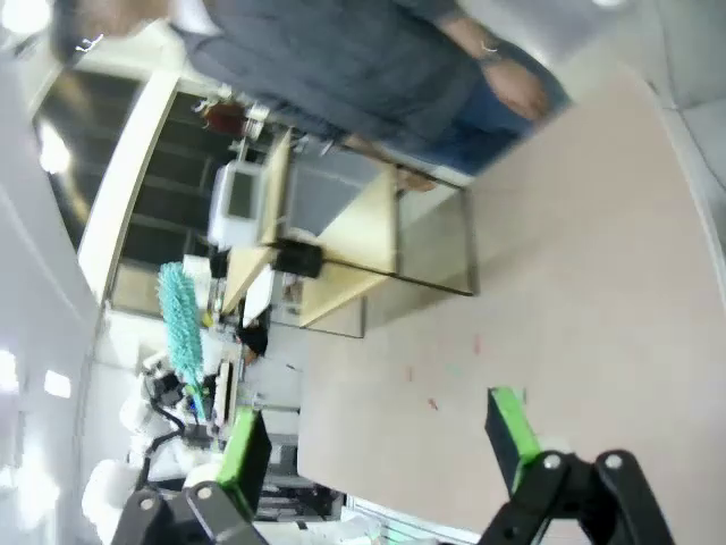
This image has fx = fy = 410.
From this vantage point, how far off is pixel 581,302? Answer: Approximately 447 millimetres.
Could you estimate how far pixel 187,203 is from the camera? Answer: Approximately 4220 millimetres.
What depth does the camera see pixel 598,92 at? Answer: Approximately 430 millimetres.
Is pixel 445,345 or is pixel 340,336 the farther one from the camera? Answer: Pixel 340,336.
